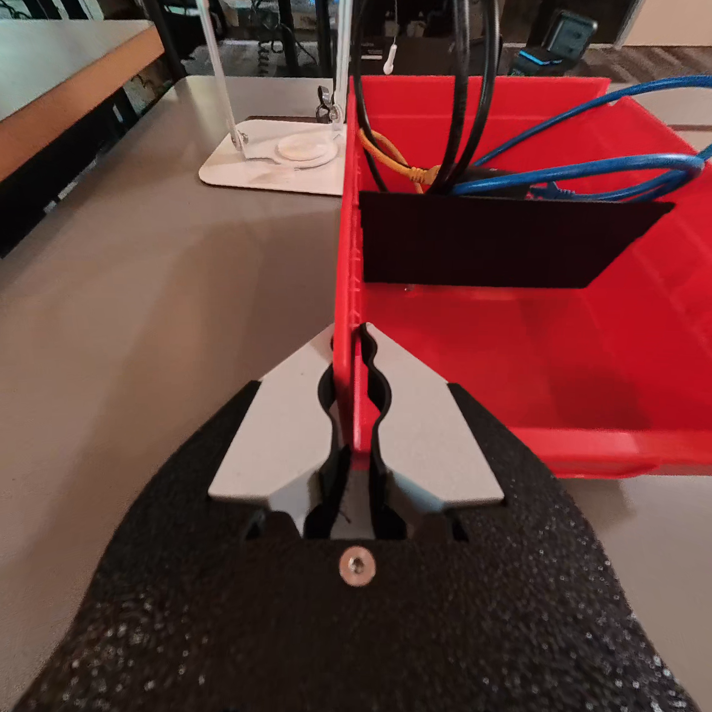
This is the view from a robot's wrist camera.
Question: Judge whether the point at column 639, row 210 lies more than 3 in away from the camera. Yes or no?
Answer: Yes.

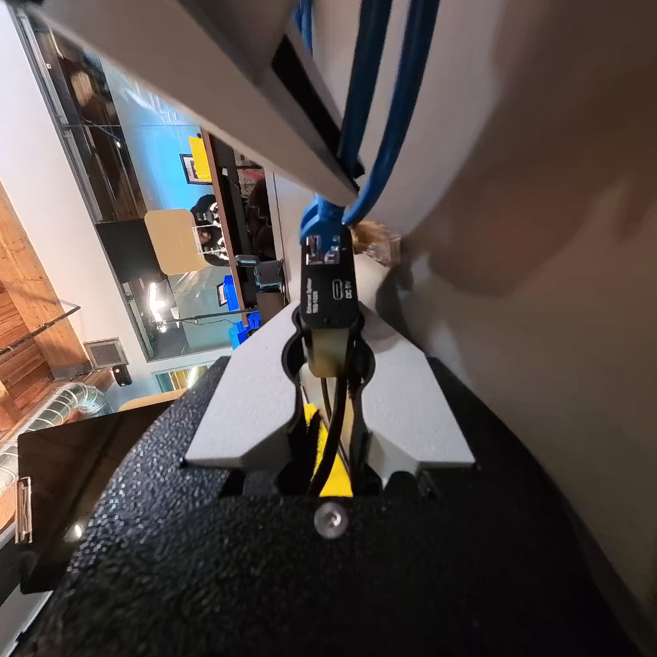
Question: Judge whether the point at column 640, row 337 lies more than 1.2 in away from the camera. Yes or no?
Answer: Yes.

